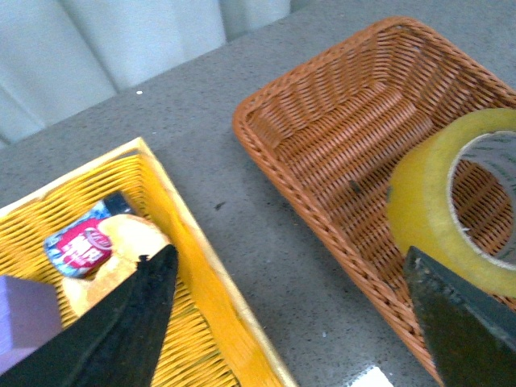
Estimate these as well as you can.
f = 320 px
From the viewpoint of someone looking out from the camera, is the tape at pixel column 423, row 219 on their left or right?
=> right
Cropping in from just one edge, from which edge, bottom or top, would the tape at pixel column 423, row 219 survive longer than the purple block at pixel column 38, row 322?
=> bottom
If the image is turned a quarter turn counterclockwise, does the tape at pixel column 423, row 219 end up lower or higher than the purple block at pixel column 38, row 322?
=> higher
